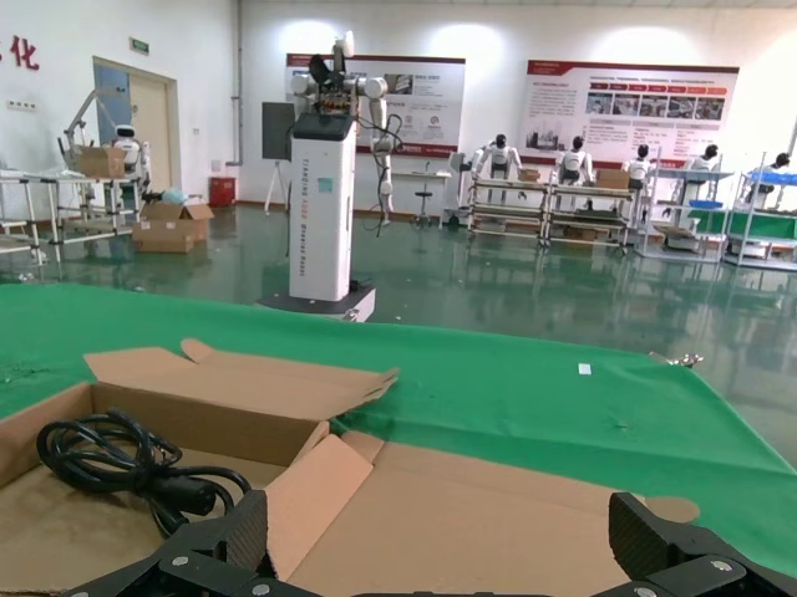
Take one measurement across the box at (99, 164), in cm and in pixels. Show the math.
Real size ≈ 29.8 cm
Endpoints: (99, 178), (101, 147)
Apparent size = √((101 - 99)² + (178 - 147)²) = 31 px
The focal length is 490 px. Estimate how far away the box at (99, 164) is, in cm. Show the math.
Distance from the camera = focal length · real size / apparent size = 490 · 29.8 / 31 = 471.0 cm
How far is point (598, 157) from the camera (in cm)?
621.1
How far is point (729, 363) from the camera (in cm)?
285.7
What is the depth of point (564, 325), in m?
3.366
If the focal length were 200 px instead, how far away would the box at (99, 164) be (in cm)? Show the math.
Distance from the camera = focal length · real size / apparent size = 200 · 29.8 / 31 = 192.3 cm
